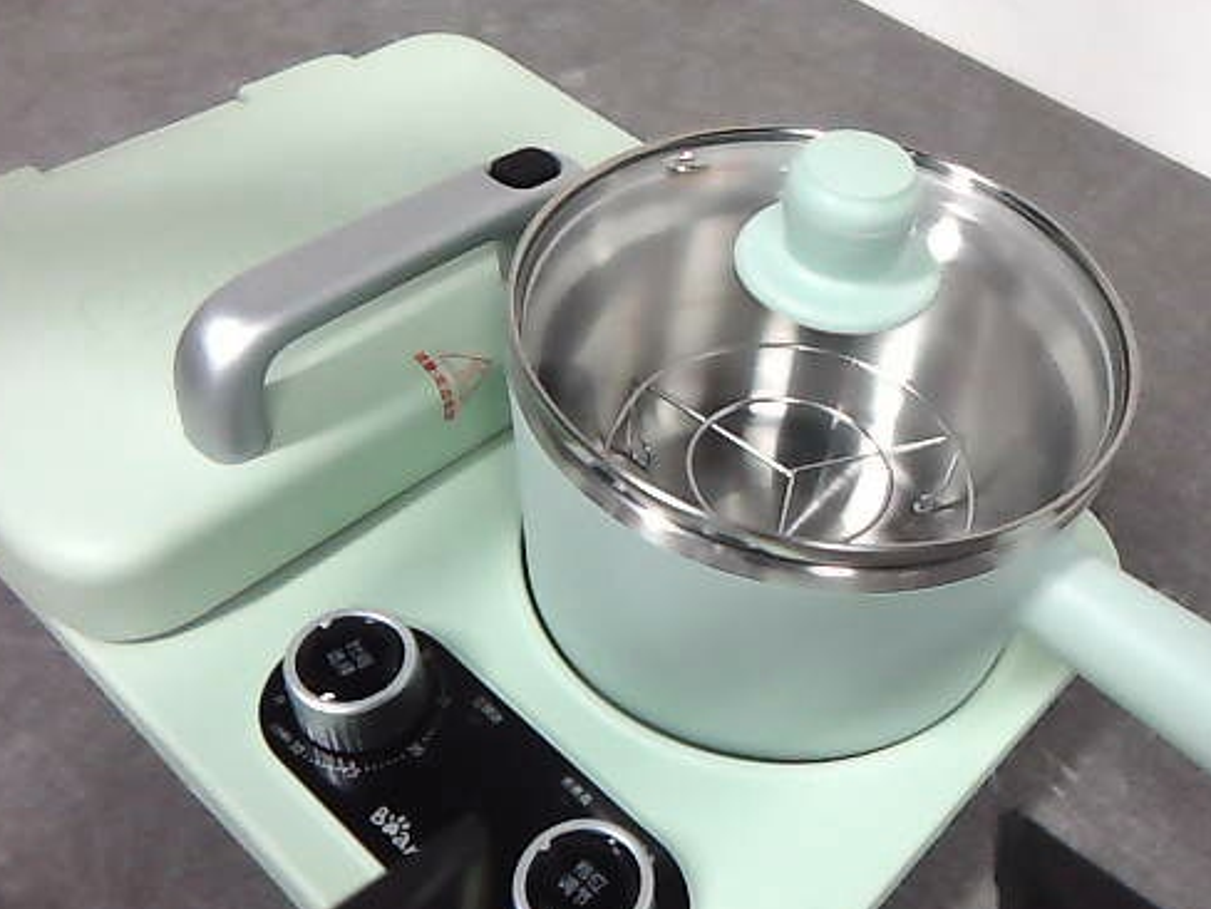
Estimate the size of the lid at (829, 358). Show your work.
True size ≈ 15.4 cm
Edge pixels: (515, 323), (1134, 392)
Size in the image = √((1134 - 515)² + (392 - 323)²) = 623 px
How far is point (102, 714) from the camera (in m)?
0.351
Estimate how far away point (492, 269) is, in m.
0.341
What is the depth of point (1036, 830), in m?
0.117
